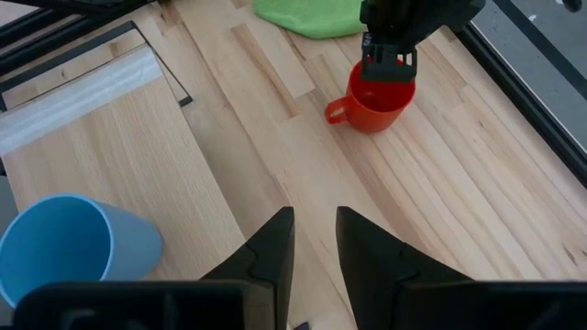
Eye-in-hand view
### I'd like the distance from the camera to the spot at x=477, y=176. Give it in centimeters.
~45.0 cm.

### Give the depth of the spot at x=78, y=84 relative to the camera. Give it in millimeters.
~346 mm.

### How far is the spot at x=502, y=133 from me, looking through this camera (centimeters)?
~46.6 cm.

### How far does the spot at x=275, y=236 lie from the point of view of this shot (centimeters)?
~7.9 cm.

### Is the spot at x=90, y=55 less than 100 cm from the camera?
Yes.

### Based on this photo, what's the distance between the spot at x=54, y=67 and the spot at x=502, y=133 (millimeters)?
~768 mm.

